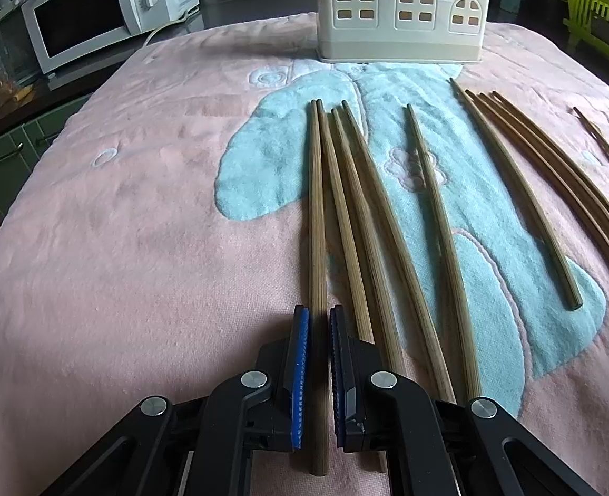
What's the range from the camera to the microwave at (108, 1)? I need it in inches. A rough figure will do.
Roughly 20 inches from the viewpoint.
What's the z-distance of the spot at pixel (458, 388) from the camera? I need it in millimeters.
That's 108 millimeters.
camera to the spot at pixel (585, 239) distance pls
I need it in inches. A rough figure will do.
It's 5 inches away.
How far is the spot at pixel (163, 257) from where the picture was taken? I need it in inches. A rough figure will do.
It's about 6 inches away.
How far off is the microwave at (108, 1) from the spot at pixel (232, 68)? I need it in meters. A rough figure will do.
It comes to 0.58 meters.
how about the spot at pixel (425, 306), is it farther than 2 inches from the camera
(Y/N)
Y
